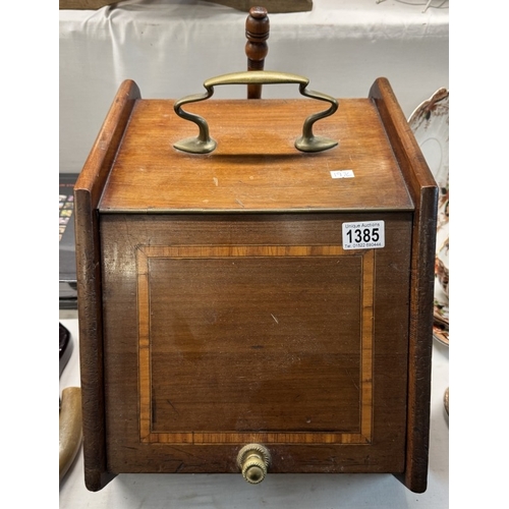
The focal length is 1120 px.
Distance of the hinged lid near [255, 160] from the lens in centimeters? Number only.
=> 111.0
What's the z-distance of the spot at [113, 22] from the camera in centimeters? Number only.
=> 140.4
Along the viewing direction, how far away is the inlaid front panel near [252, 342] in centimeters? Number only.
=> 105.3
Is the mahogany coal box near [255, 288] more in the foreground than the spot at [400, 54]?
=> Yes.
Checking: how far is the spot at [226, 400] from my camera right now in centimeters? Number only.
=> 106.1
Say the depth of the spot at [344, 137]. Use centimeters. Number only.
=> 115.3
